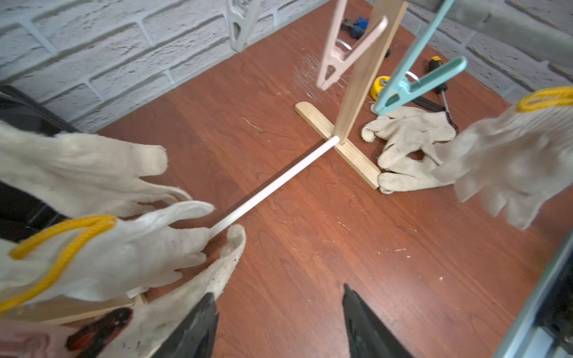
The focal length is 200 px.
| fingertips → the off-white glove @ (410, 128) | 16.8 in |
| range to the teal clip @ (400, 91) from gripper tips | 6.1 in |
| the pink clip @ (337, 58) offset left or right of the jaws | right 1.7 in |
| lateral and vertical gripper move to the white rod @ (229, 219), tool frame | left 3.4 in, down 4.3 in |
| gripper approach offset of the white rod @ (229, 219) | 8.2 in |
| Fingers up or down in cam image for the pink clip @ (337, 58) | up |
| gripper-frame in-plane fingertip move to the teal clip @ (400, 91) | right 3.5 in, up 3.1 in |
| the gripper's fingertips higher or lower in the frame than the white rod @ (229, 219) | lower |
